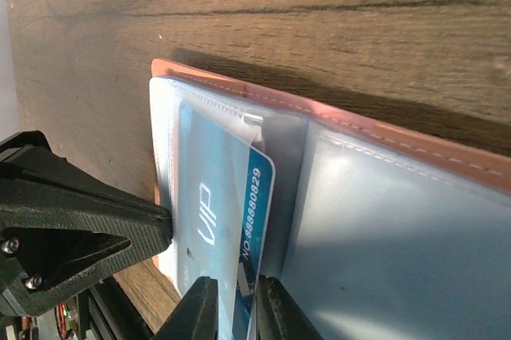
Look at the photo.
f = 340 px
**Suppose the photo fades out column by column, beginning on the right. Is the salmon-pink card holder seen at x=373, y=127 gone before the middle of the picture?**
yes

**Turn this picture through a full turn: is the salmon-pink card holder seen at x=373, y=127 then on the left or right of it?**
right

